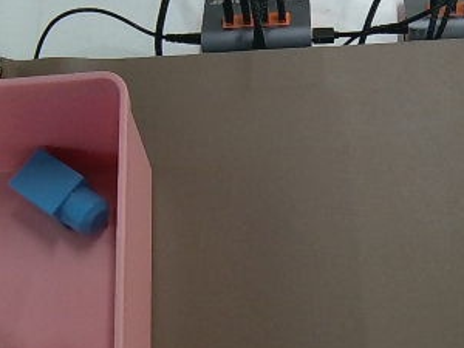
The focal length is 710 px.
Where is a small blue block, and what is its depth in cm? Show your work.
Pixel: (45, 181)
Edge pixels: (23, 166), (106, 223)
Span in the image = √((106 - 23)² + (223 - 166)²) = 101 px
Real span ≈ 6.3 cm
Depth = focal length · real span / span in the image = 710 · 6.3 / 101 = 44.3 cm
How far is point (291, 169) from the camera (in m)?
0.484
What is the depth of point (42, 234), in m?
0.472
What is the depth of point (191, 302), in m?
0.455
